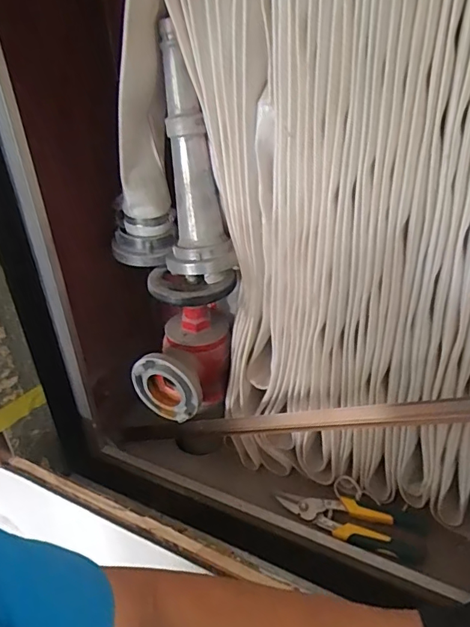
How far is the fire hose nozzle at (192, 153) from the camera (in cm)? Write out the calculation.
Opposite edges: (159, 26), (218, 279)
Physical size ≈ 33.7 cm
Size in the image = √((218 − 159)² + (279 − 26)²) = 260 px
Focal length ≈ 480 px
Depth = focal length × physical size / size in the image = 480 × 33.7 / 260 = 62.2 cm
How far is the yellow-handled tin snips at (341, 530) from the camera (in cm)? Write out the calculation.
Opposite edges: (275, 497), (425, 557)
Physical size ≈ 23.0 cm
Size in the image = √((425 − 275)² + (557 − 497)²) = 162 px
Depth = focal length × physical size / size in the image = 480 × 23.0 / 162 = 68.1 cm
